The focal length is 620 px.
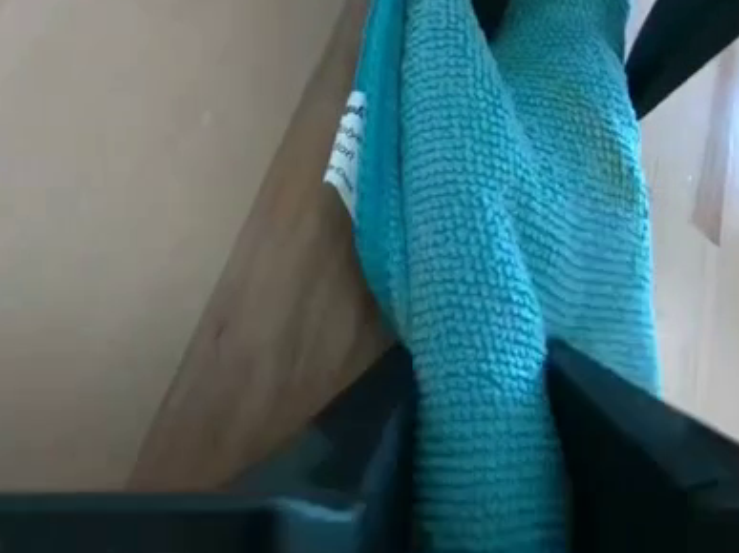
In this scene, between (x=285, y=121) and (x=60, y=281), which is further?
(x=285, y=121)

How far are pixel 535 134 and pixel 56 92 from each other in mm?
78

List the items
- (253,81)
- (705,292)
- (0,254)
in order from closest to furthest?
(0,254)
(253,81)
(705,292)

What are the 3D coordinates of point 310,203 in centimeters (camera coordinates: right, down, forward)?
(-1.0, -1.2, 10.3)

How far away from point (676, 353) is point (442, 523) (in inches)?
3.85

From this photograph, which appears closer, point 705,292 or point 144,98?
point 144,98

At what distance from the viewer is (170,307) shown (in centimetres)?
9.0

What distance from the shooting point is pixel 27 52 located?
8.6cm

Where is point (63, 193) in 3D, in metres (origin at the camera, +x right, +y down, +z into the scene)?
(-0.041, -0.011, 0.085)

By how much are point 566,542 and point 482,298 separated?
0.036 m

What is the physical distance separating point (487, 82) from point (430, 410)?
59 millimetres

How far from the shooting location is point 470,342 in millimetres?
91

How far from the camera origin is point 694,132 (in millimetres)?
174

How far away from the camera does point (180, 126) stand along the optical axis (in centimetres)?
9.5

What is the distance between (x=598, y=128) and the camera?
0.375ft

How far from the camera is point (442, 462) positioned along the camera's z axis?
8.6cm

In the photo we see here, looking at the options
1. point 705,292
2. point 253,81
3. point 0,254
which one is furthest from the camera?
point 705,292

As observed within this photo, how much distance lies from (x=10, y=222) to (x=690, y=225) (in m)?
0.159

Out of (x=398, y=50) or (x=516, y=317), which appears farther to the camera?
(x=398, y=50)

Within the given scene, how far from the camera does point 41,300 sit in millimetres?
82

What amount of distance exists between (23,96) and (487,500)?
8.2 cm

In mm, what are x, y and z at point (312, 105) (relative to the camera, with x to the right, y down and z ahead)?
(-10, -29, 107)

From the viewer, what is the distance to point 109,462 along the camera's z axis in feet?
0.275
